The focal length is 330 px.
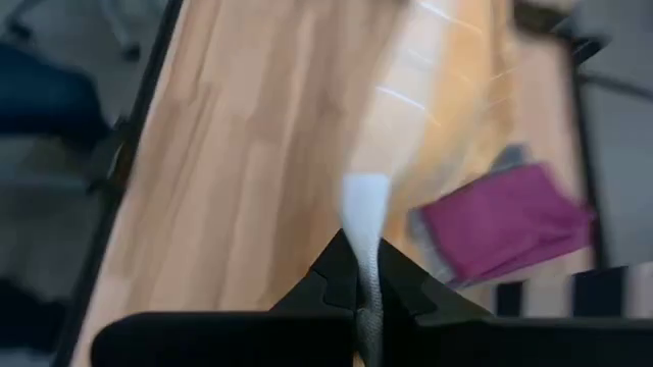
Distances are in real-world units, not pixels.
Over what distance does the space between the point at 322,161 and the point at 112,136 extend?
0.868ft

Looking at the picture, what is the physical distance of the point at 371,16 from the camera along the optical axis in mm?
571

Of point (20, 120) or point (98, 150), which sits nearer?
point (98, 150)

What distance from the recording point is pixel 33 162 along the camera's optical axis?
3.615ft

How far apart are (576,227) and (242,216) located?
49.4 centimetres

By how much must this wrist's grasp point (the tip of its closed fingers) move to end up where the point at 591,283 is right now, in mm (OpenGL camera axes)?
(246, -78, -208)

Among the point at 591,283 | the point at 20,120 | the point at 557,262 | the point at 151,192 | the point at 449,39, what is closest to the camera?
the point at 449,39

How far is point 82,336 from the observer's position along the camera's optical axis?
35.8 centimetres

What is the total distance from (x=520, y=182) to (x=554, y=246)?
10.5cm

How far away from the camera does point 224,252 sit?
16.32 inches

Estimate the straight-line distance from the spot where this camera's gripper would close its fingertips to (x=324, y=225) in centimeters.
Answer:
34.7

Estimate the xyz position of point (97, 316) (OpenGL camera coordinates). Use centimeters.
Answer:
(-25.8, -14.8, -36.6)

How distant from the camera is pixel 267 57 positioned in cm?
50.3

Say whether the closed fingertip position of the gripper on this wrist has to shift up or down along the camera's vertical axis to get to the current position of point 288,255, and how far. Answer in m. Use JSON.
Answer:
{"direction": "down", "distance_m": 0.073}

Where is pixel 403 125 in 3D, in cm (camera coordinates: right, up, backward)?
(2.7, 2.1, -11.9)

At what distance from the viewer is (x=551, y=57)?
0.651 m

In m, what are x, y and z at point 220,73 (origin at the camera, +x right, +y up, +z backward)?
(-0.154, 0.161, -0.478)

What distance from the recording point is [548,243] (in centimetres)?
48.4

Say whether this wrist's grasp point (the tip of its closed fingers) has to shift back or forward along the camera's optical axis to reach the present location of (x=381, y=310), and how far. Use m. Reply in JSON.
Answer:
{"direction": "back", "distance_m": 0.031}

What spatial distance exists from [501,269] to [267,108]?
1.323 feet

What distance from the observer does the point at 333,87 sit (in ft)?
1.695

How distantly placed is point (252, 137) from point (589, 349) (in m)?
0.457

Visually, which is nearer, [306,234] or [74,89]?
[306,234]

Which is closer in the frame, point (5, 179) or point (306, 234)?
point (306, 234)

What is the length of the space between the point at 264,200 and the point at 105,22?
51.61 inches

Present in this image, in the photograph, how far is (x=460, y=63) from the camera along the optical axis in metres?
0.140

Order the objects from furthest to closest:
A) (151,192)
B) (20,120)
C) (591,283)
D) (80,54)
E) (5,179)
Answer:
1. (80,54)
2. (5,179)
3. (20,120)
4. (151,192)
5. (591,283)
